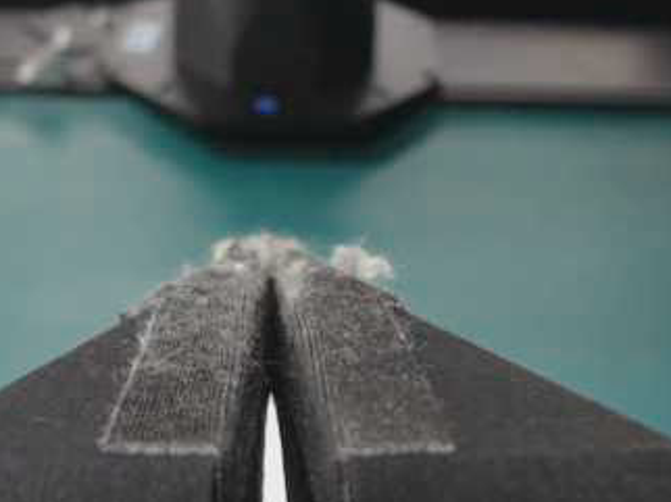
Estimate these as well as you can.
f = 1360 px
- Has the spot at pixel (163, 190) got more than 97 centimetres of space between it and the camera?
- no
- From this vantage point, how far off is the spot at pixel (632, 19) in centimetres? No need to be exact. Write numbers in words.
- ninety-four centimetres
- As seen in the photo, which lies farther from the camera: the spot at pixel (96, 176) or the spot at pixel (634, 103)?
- the spot at pixel (634, 103)
